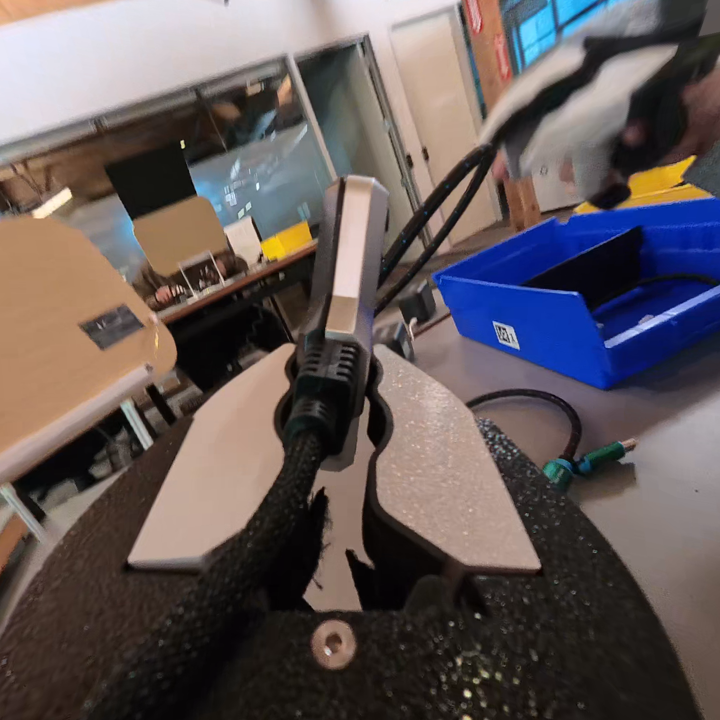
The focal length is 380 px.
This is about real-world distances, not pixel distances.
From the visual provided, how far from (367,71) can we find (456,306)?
4.890 meters

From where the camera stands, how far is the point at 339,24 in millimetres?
4022

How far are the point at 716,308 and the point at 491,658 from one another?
42.6 centimetres

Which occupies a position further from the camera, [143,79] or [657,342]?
[143,79]

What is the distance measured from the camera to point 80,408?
1.218 feet

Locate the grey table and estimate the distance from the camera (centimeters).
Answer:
(688, 540), 22.7 centimeters

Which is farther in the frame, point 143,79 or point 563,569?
point 143,79

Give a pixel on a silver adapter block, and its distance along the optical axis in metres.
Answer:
[347, 258], 0.107 metres

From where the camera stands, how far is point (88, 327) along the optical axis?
16.66 inches

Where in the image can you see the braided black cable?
[258, 515]

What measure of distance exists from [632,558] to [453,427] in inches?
8.44

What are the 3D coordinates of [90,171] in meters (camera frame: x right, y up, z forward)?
(-2.372, 1.637, 3.260)

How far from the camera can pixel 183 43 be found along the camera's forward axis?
3357 millimetres

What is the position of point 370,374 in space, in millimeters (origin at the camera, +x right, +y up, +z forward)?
(3, -5, 124)

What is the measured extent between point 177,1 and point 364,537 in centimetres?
470.1

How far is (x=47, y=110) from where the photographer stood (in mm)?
2951

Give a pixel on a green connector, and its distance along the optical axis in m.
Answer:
(590, 458), 0.286 m

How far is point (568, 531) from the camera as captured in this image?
0.070 metres

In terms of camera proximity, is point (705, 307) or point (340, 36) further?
point (340, 36)

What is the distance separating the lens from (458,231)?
5.145m

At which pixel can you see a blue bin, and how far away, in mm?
[565,317], 360 mm

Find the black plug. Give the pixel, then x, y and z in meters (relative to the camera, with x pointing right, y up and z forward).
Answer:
(328,377), at (-0.008, -0.004, 0.092)

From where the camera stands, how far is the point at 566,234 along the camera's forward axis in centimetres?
59.9
